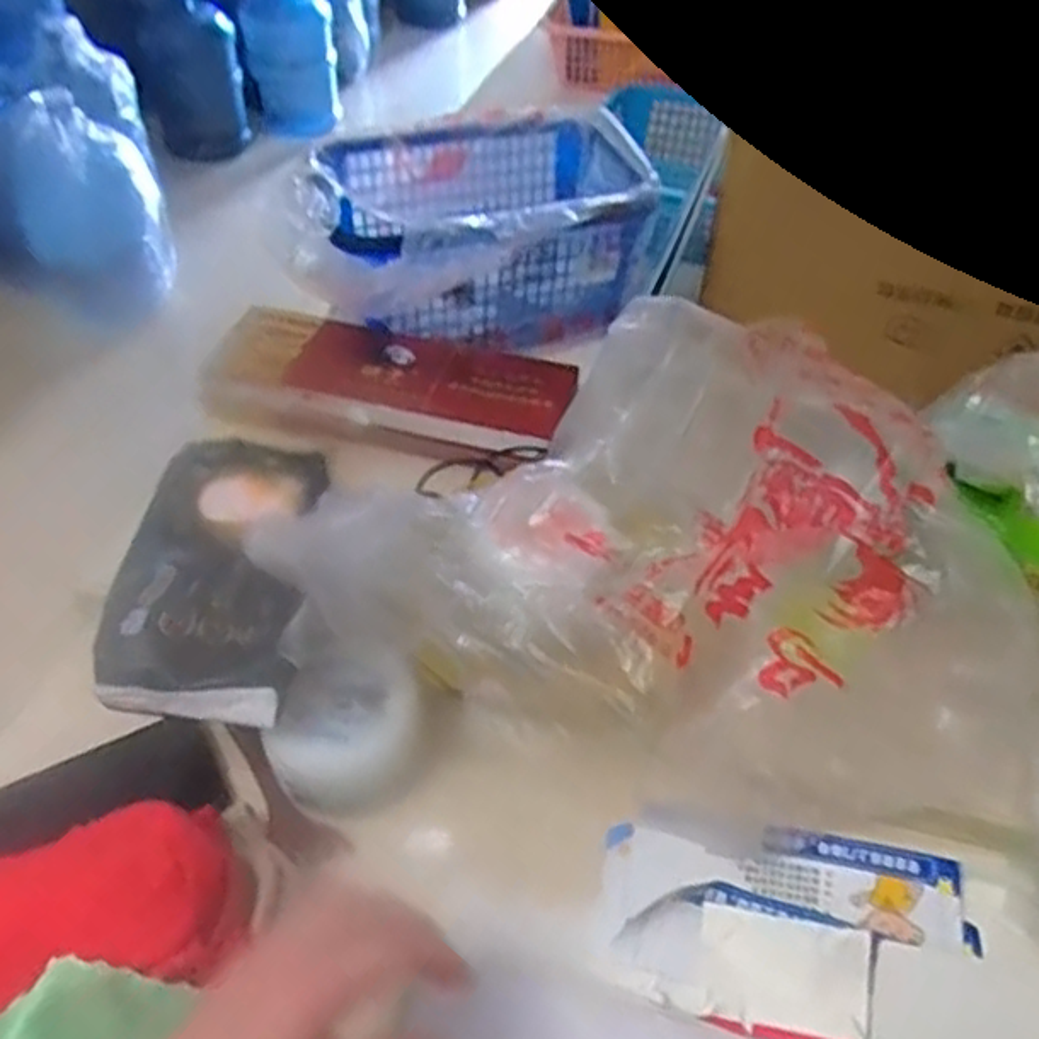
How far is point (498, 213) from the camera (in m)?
0.771
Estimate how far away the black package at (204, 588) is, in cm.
55.6
